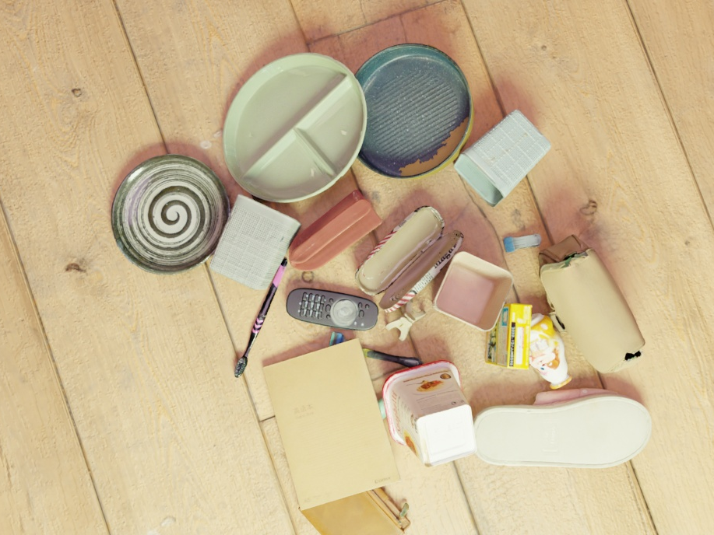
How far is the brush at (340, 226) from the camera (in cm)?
104.2
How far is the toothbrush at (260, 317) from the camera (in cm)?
105.2
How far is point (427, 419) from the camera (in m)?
0.926
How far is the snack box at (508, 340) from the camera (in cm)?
100.8
